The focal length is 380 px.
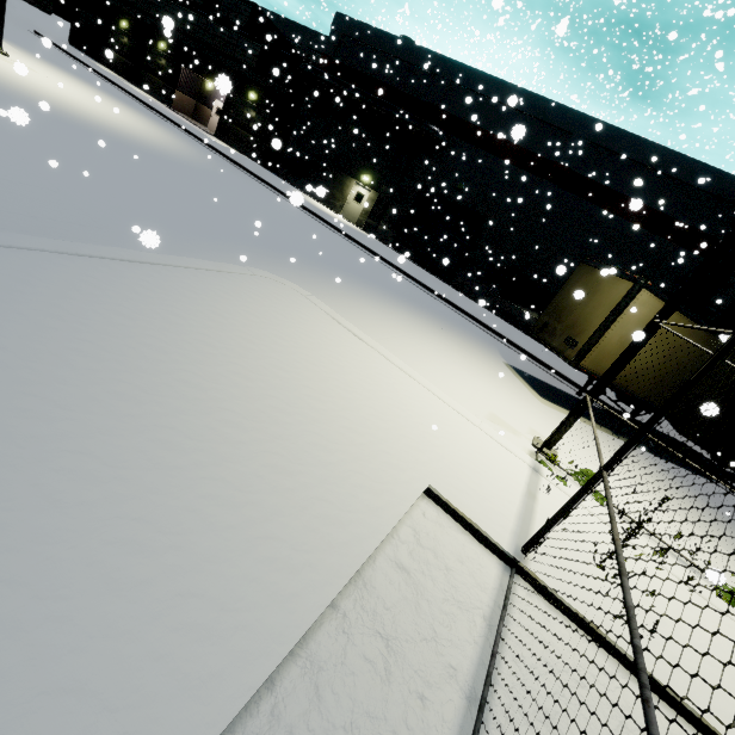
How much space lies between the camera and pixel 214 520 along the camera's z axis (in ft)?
8.82

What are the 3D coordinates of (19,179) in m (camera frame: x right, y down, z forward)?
(-5.91, -3.19, 6.58)

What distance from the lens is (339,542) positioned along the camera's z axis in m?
3.06

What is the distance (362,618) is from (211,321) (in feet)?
12.9

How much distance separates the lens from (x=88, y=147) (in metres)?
10.5

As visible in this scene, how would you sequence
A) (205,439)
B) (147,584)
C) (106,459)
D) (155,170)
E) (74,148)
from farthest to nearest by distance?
(155,170) → (74,148) → (205,439) → (106,459) → (147,584)

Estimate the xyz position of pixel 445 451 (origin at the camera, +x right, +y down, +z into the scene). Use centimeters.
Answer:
(107, 116, 521)

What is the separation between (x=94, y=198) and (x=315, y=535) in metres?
8.11

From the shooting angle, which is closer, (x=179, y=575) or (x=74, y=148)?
(x=179, y=575)

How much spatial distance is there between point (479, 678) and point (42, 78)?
2407 cm

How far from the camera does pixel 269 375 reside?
15.2 feet

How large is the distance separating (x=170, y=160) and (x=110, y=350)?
46.9 feet

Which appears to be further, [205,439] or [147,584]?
[205,439]

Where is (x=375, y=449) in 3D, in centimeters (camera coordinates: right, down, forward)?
(9, 95, 440)

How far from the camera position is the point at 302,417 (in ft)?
14.0

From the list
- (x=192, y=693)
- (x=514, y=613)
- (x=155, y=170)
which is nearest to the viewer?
(x=192, y=693)

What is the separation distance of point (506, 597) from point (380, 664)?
5.38 feet

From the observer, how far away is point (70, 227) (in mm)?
6000

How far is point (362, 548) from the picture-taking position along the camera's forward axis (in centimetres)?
311

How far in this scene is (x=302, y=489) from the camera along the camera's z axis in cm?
333

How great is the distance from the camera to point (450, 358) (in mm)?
10505

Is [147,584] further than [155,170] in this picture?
No

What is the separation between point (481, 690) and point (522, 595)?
1.27m
